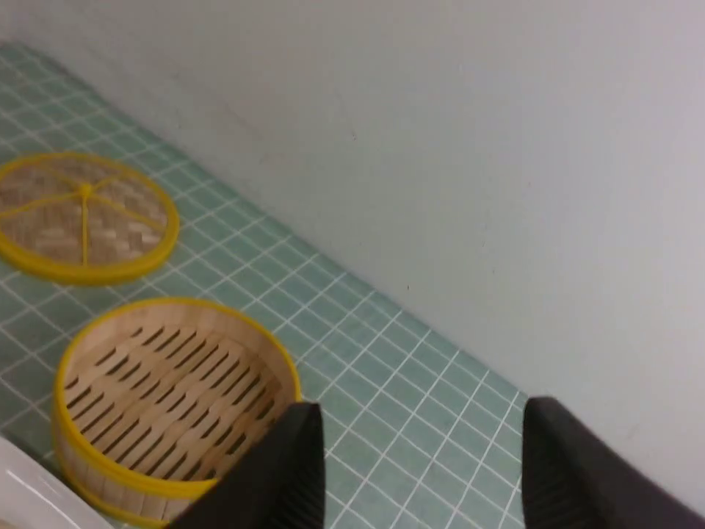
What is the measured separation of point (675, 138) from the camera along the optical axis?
2.031 ft

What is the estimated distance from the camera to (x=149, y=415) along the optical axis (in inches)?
25.67

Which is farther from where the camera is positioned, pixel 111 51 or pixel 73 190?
pixel 111 51

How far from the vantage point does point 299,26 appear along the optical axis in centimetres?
79.5

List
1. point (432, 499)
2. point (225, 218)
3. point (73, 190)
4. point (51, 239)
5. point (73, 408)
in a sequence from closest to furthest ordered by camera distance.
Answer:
point (73, 408) → point (432, 499) → point (51, 239) → point (73, 190) → point (225, 218)

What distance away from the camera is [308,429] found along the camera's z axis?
0.103 meters

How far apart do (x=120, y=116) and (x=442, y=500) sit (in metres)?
0.752

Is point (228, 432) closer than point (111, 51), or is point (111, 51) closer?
point (228, 432)

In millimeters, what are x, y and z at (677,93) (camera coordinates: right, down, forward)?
(298, -157, 600)

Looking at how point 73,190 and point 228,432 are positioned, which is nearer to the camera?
point 228,432

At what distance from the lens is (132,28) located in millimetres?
958

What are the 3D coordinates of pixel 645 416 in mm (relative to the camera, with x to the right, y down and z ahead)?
(358, 187, 796)

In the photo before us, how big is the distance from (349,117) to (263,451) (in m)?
0.753

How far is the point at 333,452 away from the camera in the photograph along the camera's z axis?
0.717 metres

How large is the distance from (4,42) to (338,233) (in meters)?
0.642

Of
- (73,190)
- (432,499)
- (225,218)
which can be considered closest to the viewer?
(432,499)

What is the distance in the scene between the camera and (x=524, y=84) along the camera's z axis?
67.4 centimetres

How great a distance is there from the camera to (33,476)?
0.585 metres

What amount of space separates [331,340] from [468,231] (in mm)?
220

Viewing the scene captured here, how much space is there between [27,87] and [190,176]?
0.285 m

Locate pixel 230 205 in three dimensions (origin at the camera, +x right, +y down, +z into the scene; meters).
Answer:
(-0.178, -0.086, 0.988)

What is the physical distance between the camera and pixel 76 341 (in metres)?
0.646

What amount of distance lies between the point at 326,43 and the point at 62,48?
506mm
